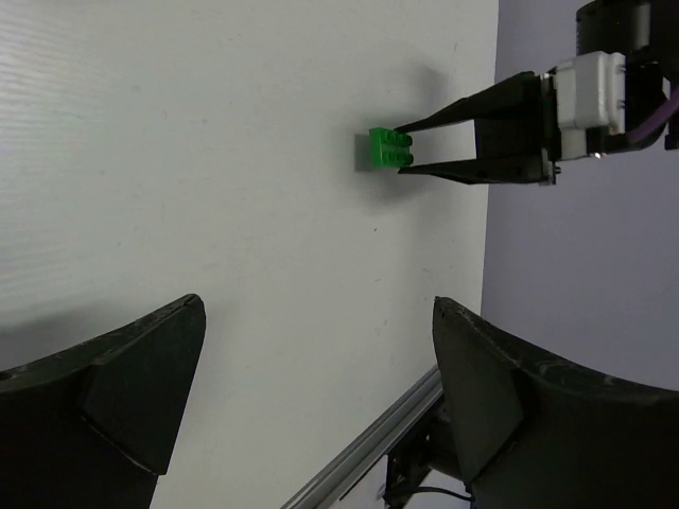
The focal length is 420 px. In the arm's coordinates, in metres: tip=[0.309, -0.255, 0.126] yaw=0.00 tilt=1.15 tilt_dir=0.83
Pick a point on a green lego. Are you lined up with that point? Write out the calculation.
Green lego: at (389, 145)
Going straight down, the gripper lands at: (140, 274)
Gap right in the picture ≈ 0.207 m
Gap up in the picture ≈ 0.081 m
Picture right, in the arm's axes = (cos(yaw), sin(yaw)) = (cos(0.00), sin(0.00)) = (1.000, 0.000)
Picture up, in the arm's axes = (-sin(yaw), cos(yaw)) = (0.000, 1.000)
Move = gap right × picture right + gap up × picture up = 0.207 × (1.000, 0.000) + 0.081 × (0.000, 1.000) = (0.207, 0.081) m
New position = tip + move = (0.309, -0.255) + (0.207, 0.081) = (0.516, -0.174) m
Distance to move = √(0.207² + 0.081²) = 0.222 m
Lined up (within 0.02 m)? 0.222 ≥ 0.02, so no
